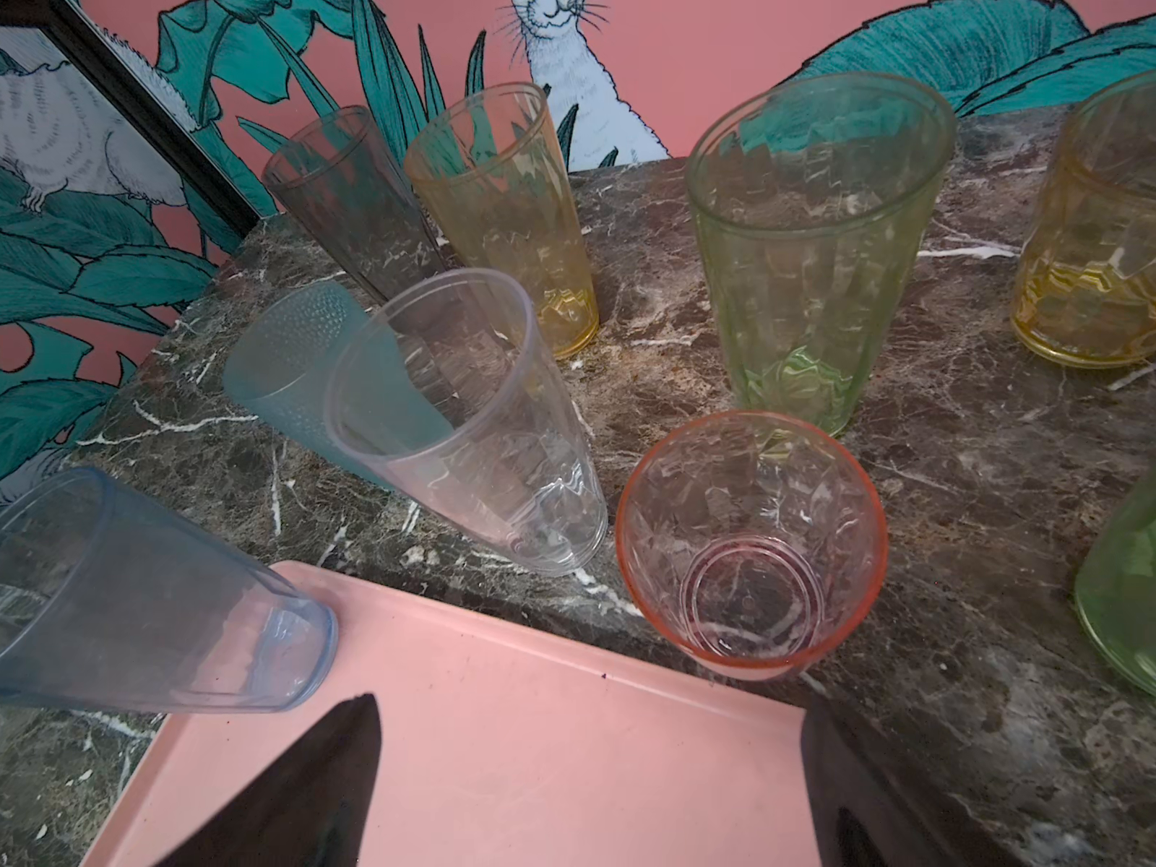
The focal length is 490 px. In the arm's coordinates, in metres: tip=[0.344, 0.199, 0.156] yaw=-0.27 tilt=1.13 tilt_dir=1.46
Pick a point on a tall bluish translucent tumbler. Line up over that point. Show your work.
Tall bluish translucent tumbler: at (94, 606)
Going straight down, the gripper lands at: (687, 781)
Error right in the image ≈ -0.186 m
Error up in the image ≈ 0.047 m
Image right, in the arm's axes = (cos(yaw), sin(yaw)) = (cos(-0.27), sin(-0.27)) = (0.964, -0.267)
Image up, in the arm's axes = (-sin(yaw), cos(yaw)) = (0.267, 0.964)
Move = error right × image right + error up × image up = -0.186 × (0.964, -0.267) + 0.047 × (0.267, 0.964) = (-0.167, 0.095) m
New position = tip + move = (0.344, 0.199) + (-0.167, 0.095) = (0.177, 0.294) m
Length of the move = √((-0.167)² + 0.095²) = 0.192 m
Lined up already (within 0.02 m)? 0.192 ≥ 0.02, so no
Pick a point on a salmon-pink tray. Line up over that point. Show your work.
Salmon-pink tray: at (561, 753)
Going straight down, the gripper lands at: (687, 781)
Error right in the image ≈ -0.056 m
Error up in the image ≈ 0.012 m
Image right, in the arm's axes = (cos(yaw), sin(yaw)) = (cos(-0.27), sin(-0.27)) = (0.964, -0.267)
Image up, in the arm's axes = (-sin(yaw), cos(yaw)) = (0.267, 0.964)
Move = error right × image right + error up × image up = -0.056 × (0.964, -0.267) + 0.012 × (0.267, 0.964) = (-0.051, 0.027) m
New position = tip + move = (0.344, 0.199) + (-0.051, 0.027) = (0.293, 0.226) m
Length of the move = √((-0.051)² + 0.027²) = 0.058 m
Lined up already (within 0.02 m)? 0.058 ≥ 0.02, so no
